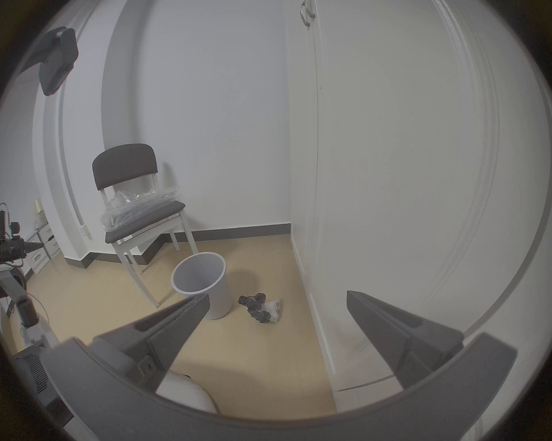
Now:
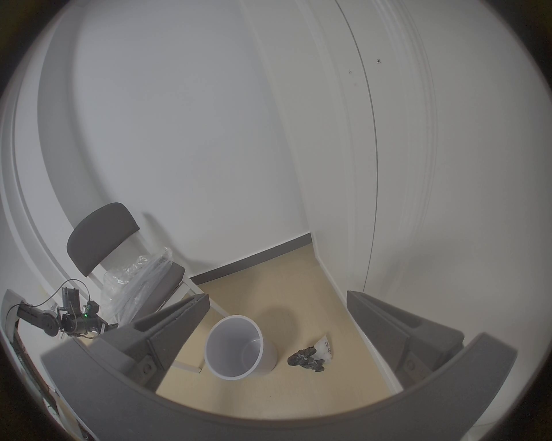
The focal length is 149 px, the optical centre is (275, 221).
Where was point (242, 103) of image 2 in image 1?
[267, 104]
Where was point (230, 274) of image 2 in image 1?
[215, 240]
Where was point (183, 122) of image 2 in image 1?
[221, 104]
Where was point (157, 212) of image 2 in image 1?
[176, 166]
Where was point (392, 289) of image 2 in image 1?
[324, 222]
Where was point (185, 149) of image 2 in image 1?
[216, 124]
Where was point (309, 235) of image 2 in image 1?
[289, 225]
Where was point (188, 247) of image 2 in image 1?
[189, 203]
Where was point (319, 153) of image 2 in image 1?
[301, 140]
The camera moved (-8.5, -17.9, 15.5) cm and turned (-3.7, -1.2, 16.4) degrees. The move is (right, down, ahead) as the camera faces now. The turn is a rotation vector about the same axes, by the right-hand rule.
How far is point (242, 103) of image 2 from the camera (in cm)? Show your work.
Match in image 1: (267, 104)
Lens distortion: too large to triangulate
Depth ≈ 55.6 cm
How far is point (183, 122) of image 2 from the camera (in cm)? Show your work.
Match in image 1: (221, 104)
Lens distortion: too large to triangulate
Depth ≈ 53.4 cm
